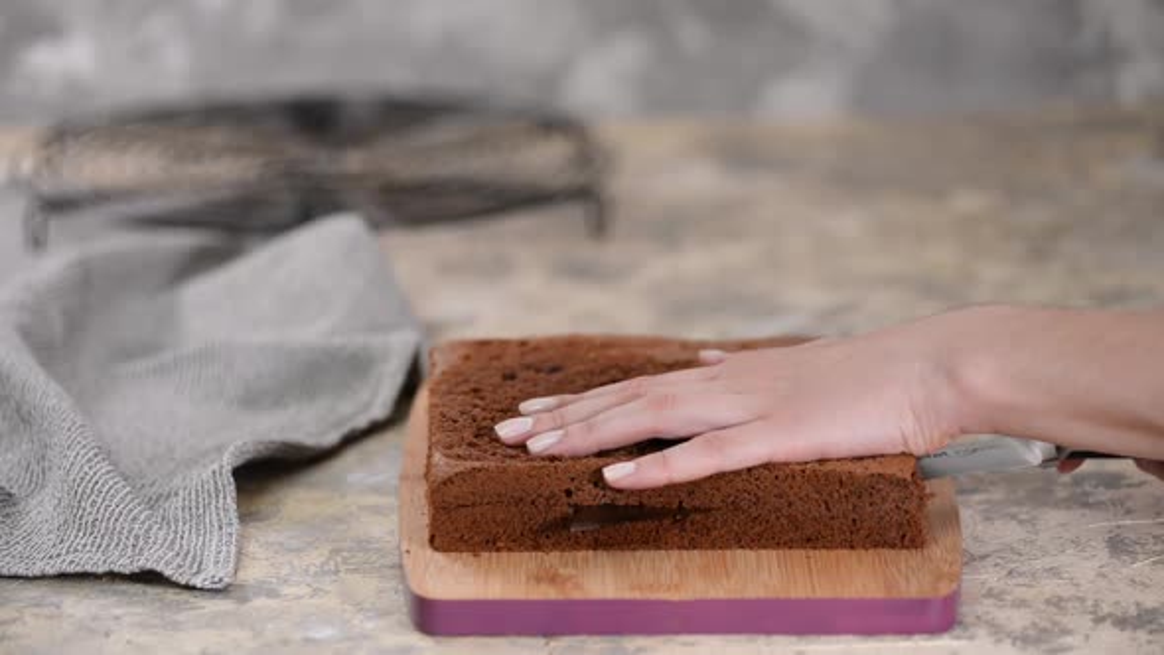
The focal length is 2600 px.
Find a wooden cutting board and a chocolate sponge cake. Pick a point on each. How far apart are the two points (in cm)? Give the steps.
Wooden cutting board: pixel (675, 581), depth: about 100.1 cm
Chocolate sponge cake: pixel (616, 517), depth: about 102.5 cm
Offset in the image plane: about 3.2 cm
Depth offset = 102.5 - 100.1 = 2.4 cm
Straight-line distance = sqrt(offset in the image plane^2 + depth offset^2) = sqrt(3.2^2 + 2.4^2) = 4.0 cm
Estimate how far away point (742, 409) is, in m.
1.038
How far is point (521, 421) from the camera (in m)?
1.050
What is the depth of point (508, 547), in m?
1.021
